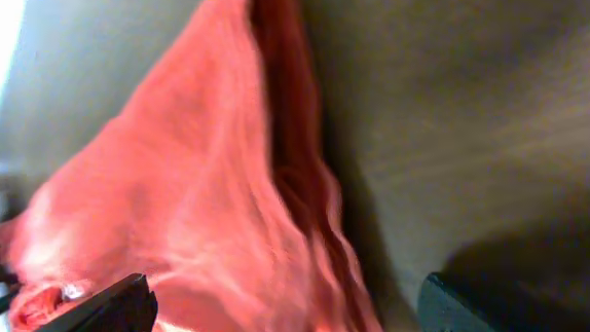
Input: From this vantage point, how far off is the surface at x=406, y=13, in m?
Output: 0.096
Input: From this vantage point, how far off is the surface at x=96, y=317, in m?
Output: 0.066
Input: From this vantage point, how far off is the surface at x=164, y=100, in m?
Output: 0.169
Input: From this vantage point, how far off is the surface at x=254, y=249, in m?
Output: 0.133
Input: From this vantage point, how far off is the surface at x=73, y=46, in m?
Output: 0.287
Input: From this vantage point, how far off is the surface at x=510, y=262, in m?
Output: 0.084
